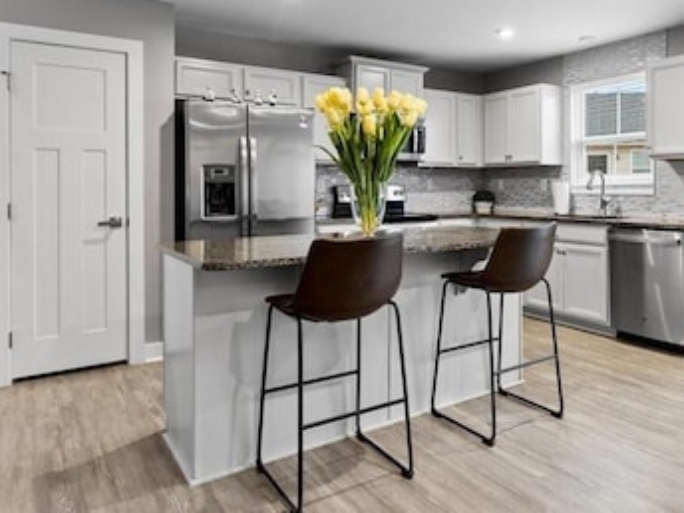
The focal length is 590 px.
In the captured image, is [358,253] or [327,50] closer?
[358,253]

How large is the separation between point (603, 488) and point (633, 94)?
150 inches

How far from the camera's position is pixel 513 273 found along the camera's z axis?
8.58 ft

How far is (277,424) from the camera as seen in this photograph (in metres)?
2.66

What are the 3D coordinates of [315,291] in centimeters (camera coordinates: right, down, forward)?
(-8, 12, 218)

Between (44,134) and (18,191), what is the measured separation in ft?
1.25

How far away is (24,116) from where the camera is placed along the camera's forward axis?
13.0ft

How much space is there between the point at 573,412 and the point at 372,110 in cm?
182

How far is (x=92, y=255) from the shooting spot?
4175 mm

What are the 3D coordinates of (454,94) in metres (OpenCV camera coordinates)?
(1.19, -1.71, 5.94)

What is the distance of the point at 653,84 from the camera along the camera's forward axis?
13.6ft

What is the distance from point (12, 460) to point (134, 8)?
2.80 m

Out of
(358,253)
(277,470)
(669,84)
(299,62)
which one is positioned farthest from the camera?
(299,62)

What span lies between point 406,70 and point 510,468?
4.02 metres

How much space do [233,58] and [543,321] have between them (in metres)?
3.49

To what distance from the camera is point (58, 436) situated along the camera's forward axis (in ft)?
10.3

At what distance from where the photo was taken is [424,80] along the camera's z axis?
237 inches

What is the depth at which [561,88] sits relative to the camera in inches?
212

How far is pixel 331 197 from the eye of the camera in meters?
5.69

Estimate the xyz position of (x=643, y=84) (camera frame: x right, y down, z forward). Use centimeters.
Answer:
(261, -149, 460)

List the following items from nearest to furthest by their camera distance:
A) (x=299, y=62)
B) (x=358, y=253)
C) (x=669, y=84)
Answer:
(x=358, y=253)
(x=669, y=84)
(x=299, y=62)

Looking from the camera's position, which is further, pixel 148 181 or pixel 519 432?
pixel 148 181

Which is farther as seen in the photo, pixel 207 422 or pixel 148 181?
pixel 148 181
